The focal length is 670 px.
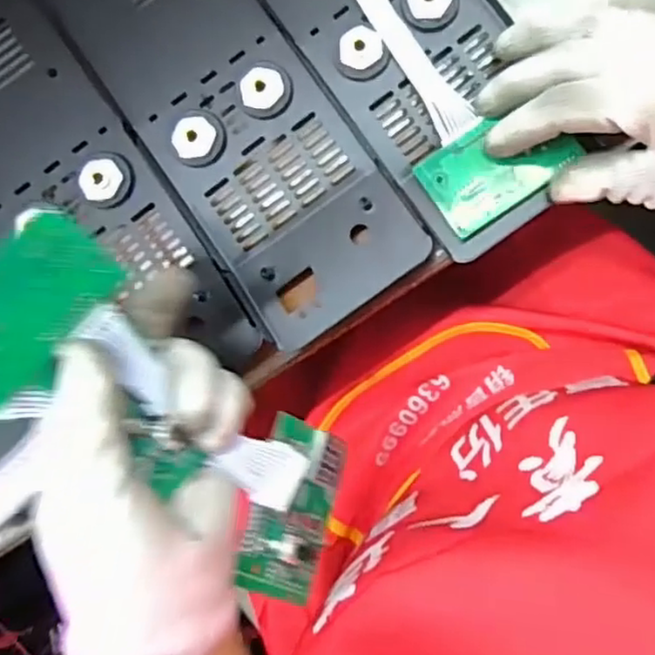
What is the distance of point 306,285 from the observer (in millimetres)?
352

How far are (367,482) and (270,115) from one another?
0.273 m

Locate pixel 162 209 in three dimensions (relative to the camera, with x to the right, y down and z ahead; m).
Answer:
(-0.088, -0.065, 0.361)

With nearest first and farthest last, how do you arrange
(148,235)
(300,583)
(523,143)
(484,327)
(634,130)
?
1. (634,130)
2. (523,143)
3. (300,583)
4. (148,235)
5. (484,327)

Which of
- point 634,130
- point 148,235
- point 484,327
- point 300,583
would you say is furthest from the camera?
point 484,327

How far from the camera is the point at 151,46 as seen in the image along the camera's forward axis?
0.351 m

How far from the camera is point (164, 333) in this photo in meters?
0.309

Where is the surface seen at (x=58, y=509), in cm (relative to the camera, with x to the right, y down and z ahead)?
(-10.0, 6.5, 27.5)

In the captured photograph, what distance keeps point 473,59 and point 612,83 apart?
0.095 m

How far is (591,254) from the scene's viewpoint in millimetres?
489

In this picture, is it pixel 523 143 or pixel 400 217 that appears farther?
pixel 400 217

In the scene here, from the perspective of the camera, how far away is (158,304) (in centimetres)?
30.1

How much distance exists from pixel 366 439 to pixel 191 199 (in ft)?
0.754

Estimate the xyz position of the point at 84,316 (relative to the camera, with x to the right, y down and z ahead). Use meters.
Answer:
(-0.096, -0.007, 0.279)

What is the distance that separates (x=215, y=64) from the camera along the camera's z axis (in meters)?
0.348

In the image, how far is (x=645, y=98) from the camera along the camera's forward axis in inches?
9.81

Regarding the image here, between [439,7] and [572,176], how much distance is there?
0.112 metres

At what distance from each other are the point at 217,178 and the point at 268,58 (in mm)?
69

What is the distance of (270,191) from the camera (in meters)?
0.354

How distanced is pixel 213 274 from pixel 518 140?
6.63 inches

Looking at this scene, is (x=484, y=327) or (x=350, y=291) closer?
(x=350, y=291)

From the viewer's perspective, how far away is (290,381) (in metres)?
0.525

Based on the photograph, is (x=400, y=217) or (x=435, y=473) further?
(x=435, y=473)
